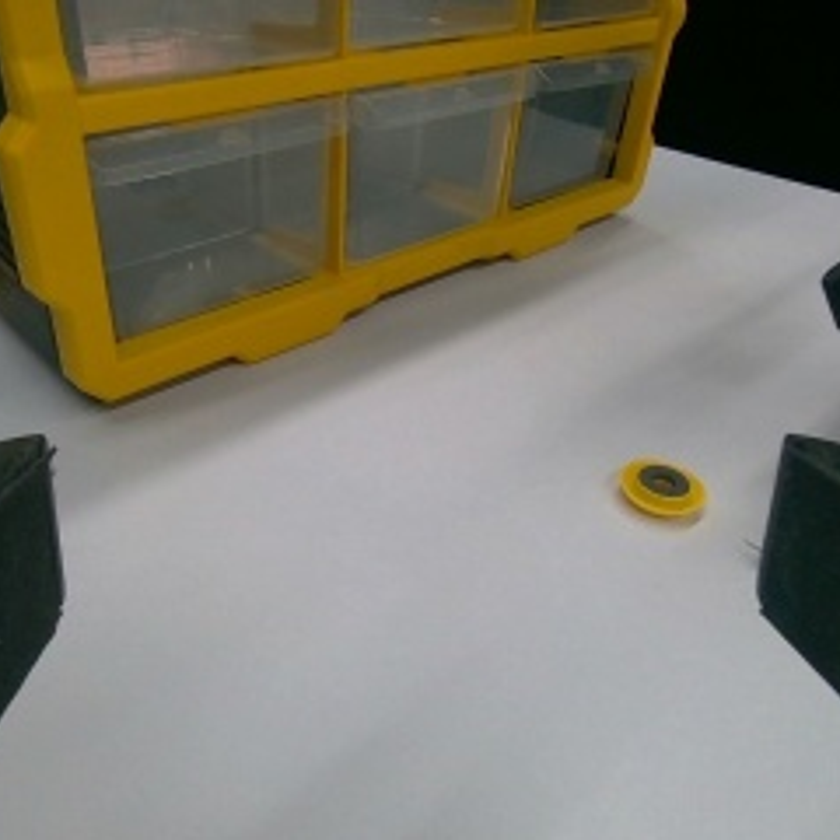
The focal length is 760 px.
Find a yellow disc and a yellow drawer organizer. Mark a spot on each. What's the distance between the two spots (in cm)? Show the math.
Yellow disc: at (663, 488), depth ~ 26.8 cm
Yellow drawer organizer: at (218, 166), depth ~ 30.0 cm
Gap across the image ~ 20.4 cm
Depth gap = 30.0 - 26.8 = 3.2 cm
Straight-line distance = sqrt(gap across the image**2 + depth gap**2) = sqrt(20.4**2 + 3.2**2) = 20.6 cm
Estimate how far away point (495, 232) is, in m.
0.421
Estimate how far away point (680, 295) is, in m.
0.407
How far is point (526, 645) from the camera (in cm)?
21.8
